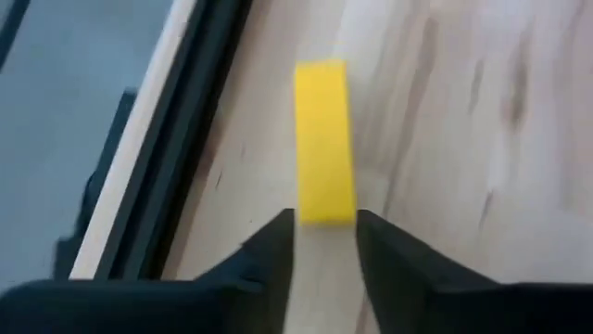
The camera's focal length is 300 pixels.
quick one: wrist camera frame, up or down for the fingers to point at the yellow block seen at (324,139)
To be aimed dead at the yellow block seen at (324,139), I should move in my camera view up.
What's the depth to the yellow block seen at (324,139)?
Seen from the camera, the yellow block seen at (324,139) lies at a depth of 10.2 centimetres.
